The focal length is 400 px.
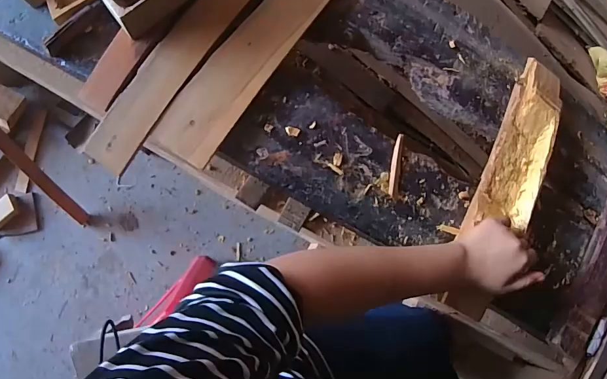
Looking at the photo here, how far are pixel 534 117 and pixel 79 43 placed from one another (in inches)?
26.62

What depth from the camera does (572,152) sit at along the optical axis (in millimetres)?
568

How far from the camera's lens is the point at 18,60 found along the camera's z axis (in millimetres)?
537

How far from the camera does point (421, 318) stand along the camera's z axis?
68.0 cm

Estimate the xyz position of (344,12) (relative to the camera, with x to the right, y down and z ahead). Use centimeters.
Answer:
(6.1, -25.4, 53.9)

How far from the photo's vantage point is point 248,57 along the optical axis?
0.499 m

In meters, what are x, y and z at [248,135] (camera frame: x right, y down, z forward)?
(-0.069, -0.068, 0.500)

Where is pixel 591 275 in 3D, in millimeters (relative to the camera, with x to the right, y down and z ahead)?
(475, 136, 525)

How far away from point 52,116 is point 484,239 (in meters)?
1.234

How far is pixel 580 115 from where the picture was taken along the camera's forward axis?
0.571 meters

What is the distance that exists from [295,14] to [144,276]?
35.29 inches

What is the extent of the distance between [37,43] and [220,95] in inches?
12.20

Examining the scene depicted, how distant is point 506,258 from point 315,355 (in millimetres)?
267

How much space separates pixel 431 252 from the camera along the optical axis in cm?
41.0

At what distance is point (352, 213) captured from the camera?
20.12 inches

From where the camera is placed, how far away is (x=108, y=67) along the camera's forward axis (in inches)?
18.48

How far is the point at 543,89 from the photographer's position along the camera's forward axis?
51.7 cm
